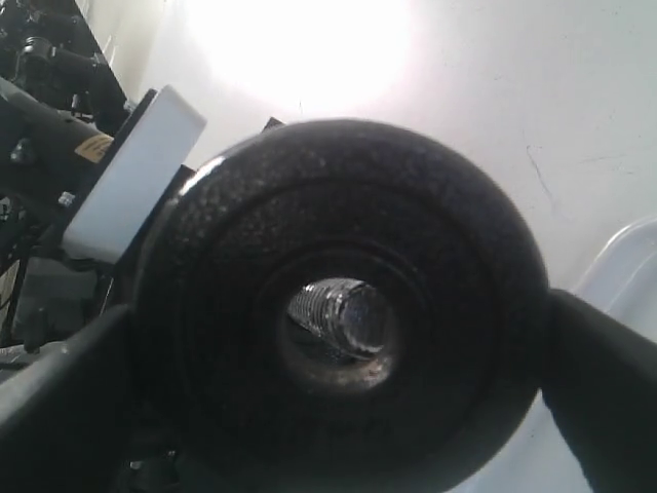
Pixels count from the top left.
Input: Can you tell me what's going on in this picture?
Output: A thick round black object with a hole through its centre is seen close up above a pale, shiny surface, with dark mechanical equipment on the left and part of a whitish container on the right.
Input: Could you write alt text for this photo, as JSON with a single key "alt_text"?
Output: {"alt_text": "Close-up of a thick black disc with a central hole, above a glossy pale surface with dark machinery to the left"}
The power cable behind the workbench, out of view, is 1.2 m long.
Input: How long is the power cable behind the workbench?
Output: The power cable behind the workbench is 1.2 m long.
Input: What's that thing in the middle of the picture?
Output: A thick black disc with a hole
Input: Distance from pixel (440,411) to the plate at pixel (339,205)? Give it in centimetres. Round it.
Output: ~4 cm
